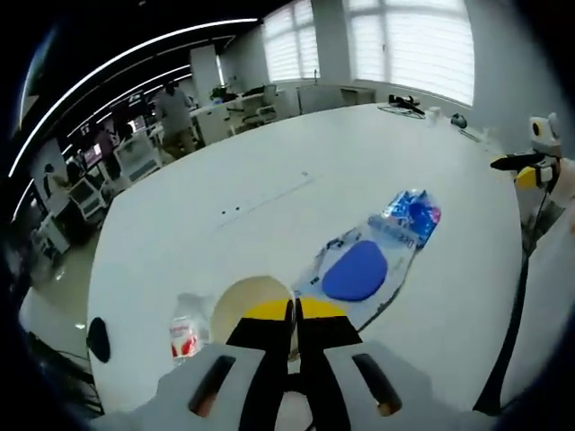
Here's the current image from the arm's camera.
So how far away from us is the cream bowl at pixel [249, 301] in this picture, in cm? approximately 12.6 centimetres
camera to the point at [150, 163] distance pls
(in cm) approximately 170.0 centimetres
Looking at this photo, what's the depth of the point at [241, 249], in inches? approximately 12.9 inches
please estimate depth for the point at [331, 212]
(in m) approximately 0.372 metres
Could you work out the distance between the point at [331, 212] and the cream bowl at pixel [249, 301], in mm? approximately 277 millimetres
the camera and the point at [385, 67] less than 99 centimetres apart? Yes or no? no
